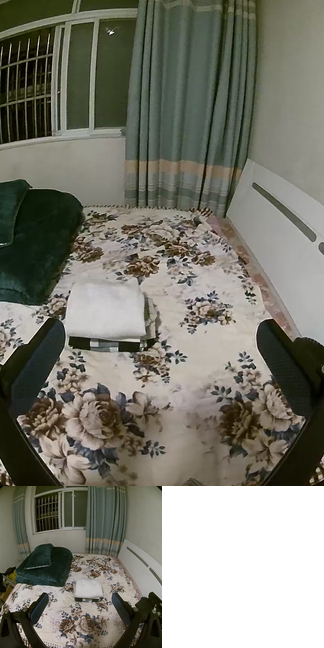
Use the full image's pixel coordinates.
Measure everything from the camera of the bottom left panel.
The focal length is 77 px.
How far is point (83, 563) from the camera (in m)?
1.278
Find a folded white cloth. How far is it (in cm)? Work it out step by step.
Pixel: (88, 588)
Edge pixels: (75, 586), (101, 588)
Apparent size = √((101 − 75)² + (588 − 586)²) = 26 px
True size ≈ 25.2 cm
Distance from the camera = focal length × true size / apparent size = 77 × 25.2 / 26 = 74.6 cm
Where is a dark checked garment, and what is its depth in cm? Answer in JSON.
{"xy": [86, 600], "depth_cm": 74.4}
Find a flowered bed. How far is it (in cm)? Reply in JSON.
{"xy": [91, 629], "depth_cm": 51.0}
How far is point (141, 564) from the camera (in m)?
0.906
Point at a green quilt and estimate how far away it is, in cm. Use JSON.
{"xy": [44, 570], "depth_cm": 90.0}
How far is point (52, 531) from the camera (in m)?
1.539
